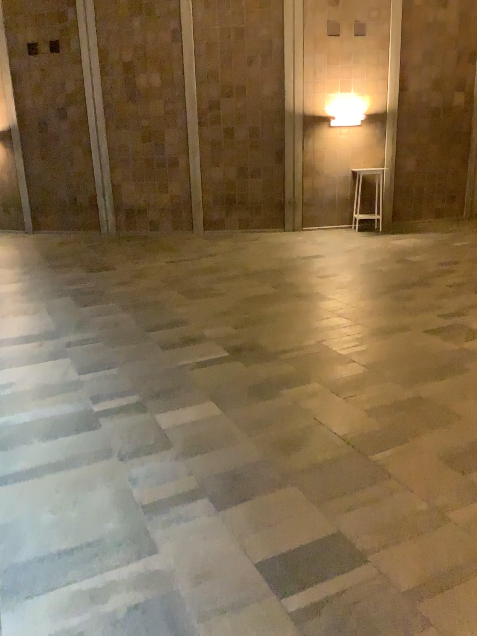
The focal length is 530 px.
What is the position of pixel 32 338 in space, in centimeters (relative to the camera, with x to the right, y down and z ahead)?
(-186, 24, 478)

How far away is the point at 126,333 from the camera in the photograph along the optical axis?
191 inches

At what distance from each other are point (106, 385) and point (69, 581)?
1.85 meters

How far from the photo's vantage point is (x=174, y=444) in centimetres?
294

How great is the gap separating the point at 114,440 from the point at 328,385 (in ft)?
4.88

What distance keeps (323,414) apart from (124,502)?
1.33 m

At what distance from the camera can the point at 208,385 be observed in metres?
3.71

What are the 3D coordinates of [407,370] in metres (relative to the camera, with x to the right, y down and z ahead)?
(1.24, 0.43, 3.84)

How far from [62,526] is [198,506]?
1.96 feet

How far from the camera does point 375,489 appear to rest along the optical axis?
2.48 meters

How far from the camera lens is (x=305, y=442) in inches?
115

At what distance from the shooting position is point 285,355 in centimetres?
419

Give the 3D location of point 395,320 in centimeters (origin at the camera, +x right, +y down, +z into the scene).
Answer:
(148, 9, 495)

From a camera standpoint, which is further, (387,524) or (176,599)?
(387,524)

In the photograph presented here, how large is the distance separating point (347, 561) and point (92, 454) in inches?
58.1

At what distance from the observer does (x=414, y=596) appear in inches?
73.9

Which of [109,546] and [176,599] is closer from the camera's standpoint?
[176,599]

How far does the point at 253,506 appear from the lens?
239cm

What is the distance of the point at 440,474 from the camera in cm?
256

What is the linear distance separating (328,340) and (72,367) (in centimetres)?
210
